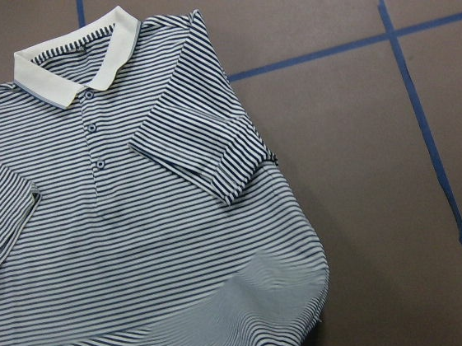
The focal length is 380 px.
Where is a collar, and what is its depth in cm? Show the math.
Location: (52, 88)
Edges: (23, 88), (136, 36)
Size in the image = sqrt((136 - 23)^2 + (88 - 36)^2) = 124 px
Physical size ≈ 16.9 cm
Depth = focal length * physical size / size in the image = 380 * 16.9 / 124 = 51.8 cm
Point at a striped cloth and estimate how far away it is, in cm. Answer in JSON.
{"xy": [155, 264], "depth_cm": 41.6}
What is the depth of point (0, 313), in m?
0.430
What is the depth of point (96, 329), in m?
0.407
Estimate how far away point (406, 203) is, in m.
0.423
